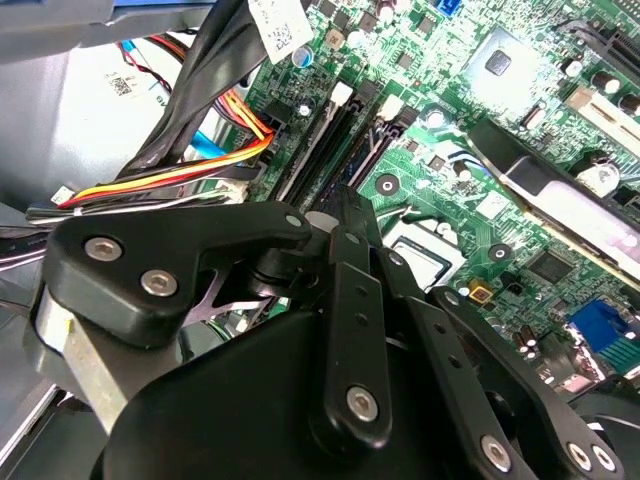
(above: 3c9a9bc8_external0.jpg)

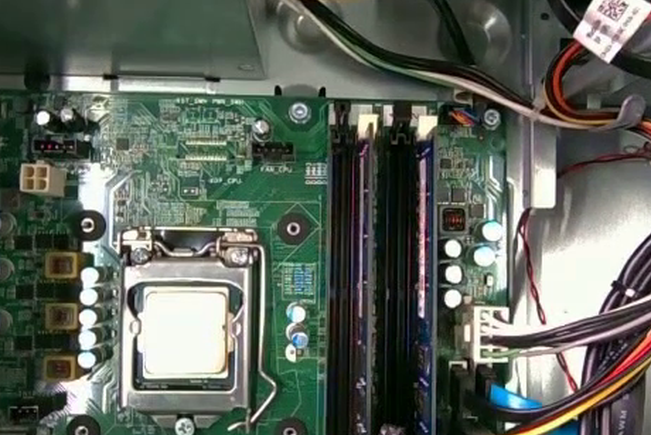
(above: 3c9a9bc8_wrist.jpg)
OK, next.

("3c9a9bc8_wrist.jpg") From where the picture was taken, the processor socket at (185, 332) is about 19.9 centimetres away.
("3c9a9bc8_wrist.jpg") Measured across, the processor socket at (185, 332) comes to 4.9 centimetres.
